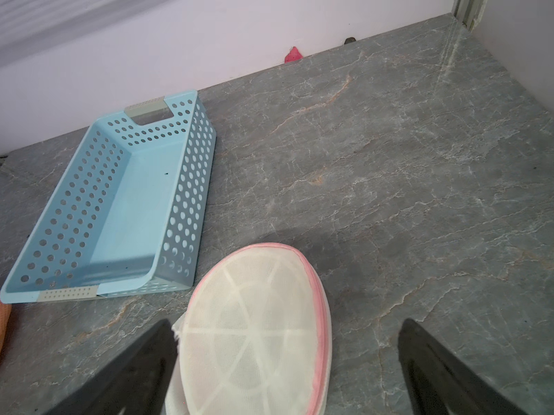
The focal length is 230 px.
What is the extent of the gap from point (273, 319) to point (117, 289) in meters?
0.164

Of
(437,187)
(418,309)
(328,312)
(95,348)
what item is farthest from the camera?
(95,348)

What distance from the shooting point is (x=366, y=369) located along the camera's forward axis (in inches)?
8.88

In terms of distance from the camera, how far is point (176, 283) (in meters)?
0.281

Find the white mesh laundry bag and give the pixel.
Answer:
(255,334)

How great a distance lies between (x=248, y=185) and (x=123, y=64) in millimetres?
376

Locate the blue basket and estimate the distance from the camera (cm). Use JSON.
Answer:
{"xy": [180, 222], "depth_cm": 29.5}

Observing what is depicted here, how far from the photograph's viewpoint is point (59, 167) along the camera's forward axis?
54.0 cm

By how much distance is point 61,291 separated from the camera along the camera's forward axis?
261mm

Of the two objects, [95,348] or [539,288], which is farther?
[95,348]

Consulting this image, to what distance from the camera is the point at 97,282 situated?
35.5cm

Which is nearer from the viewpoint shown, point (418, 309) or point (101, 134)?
point (418, 309)

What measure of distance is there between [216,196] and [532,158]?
16.50 inches

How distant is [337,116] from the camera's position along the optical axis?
1.263 ft

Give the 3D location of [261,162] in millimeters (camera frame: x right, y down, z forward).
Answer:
(-25, -69, 381)

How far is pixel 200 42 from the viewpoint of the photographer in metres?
0.453

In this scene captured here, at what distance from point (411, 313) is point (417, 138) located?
8.76 inches

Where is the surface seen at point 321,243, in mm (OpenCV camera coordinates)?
(57, 42, 293)

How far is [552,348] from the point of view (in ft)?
0.643
